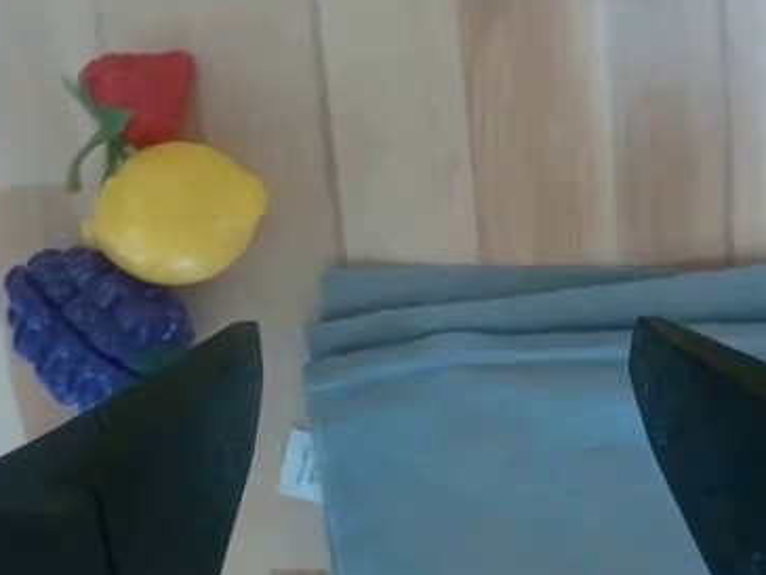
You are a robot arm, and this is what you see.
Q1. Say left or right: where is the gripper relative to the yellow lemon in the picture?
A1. right

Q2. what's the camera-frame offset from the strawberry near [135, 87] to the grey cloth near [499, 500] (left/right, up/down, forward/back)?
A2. right 0.112 m, down 0.131 m, forward 0.021 m

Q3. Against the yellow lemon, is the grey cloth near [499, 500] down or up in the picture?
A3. down

